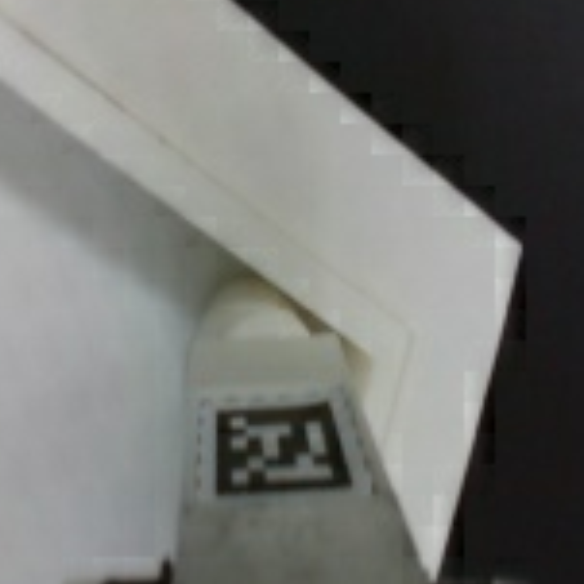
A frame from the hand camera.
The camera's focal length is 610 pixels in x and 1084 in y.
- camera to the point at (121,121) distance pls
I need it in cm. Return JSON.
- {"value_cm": 12.2}
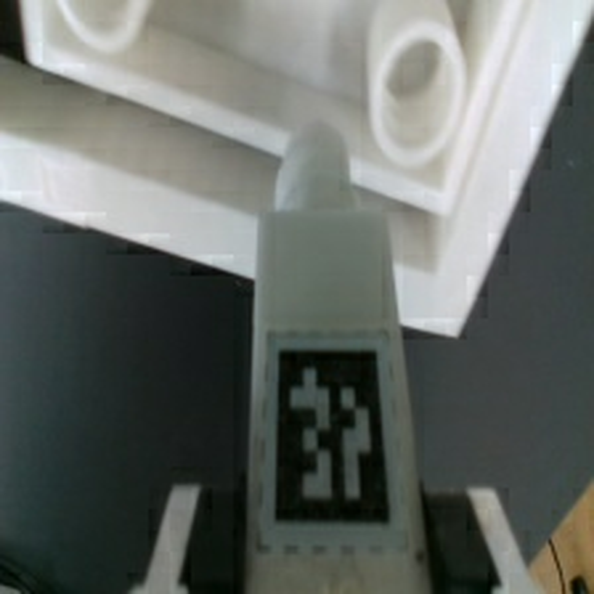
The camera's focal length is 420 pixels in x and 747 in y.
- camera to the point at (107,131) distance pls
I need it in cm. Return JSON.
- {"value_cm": 18.1}
